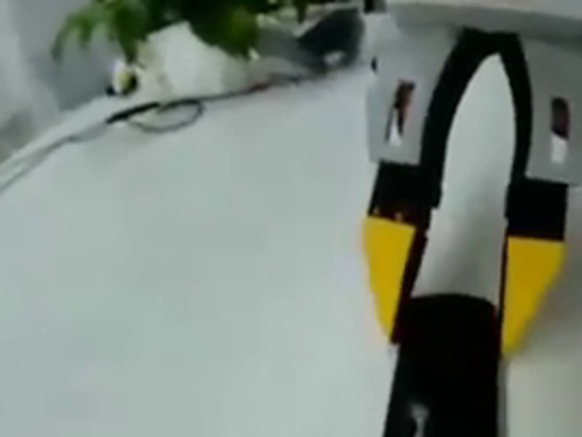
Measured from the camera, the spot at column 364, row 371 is 17.6 cm away.
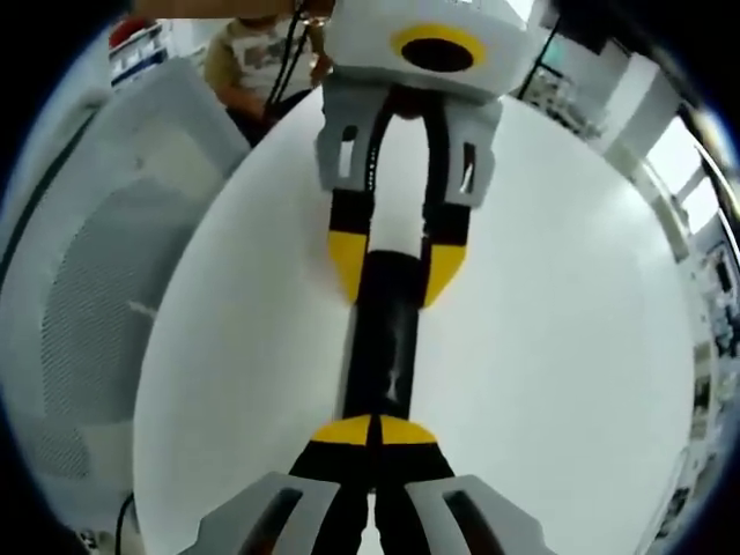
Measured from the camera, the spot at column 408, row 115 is 11.9 cm away.
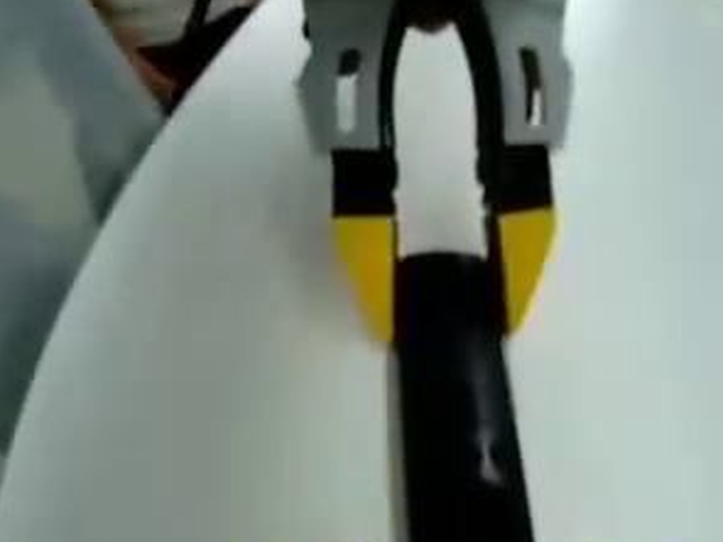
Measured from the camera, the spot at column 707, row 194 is 24.5 cm away.
